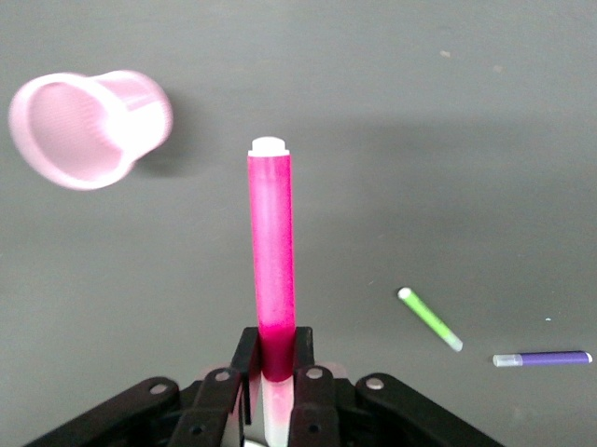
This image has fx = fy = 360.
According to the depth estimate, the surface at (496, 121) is 37.1 cm from the camera.
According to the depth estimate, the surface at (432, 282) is 46.3 cm from the camera.
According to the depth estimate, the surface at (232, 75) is 35.4 cm from the camera.
